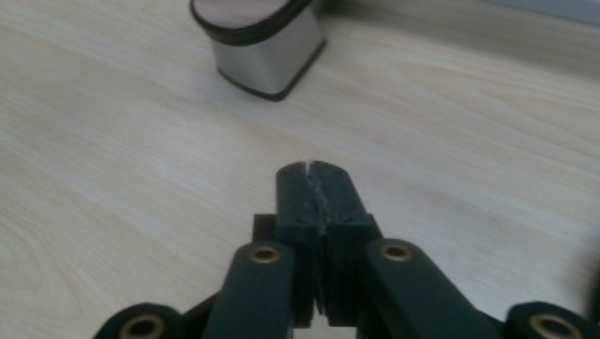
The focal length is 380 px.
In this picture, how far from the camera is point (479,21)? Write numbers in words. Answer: twenty-two centimetres
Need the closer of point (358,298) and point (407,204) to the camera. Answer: point (358,298)
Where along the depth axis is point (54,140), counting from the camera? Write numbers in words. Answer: twenty-two centimetres
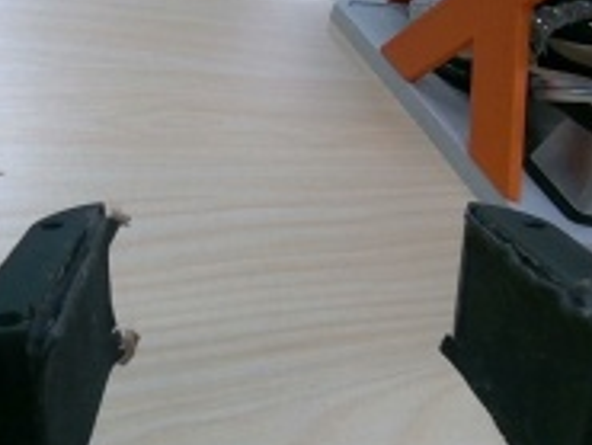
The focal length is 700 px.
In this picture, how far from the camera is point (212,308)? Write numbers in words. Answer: twenty-five centimetres
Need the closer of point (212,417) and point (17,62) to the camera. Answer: point (212,417)
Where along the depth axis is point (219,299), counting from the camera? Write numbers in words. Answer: twenty-six centimetres
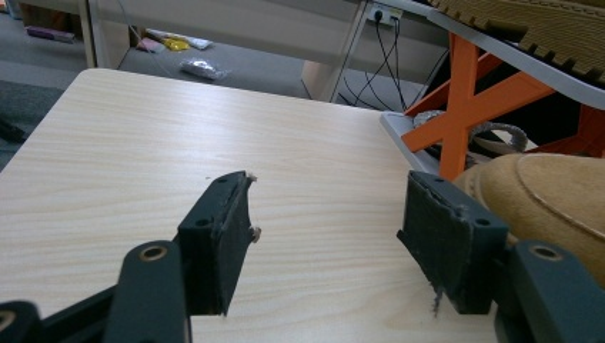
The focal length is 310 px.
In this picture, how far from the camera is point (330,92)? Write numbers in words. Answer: one hundred eighty-two centimetres
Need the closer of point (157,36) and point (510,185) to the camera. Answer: point (510,185)
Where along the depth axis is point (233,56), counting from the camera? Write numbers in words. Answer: two hundred twenty-seven centimetres
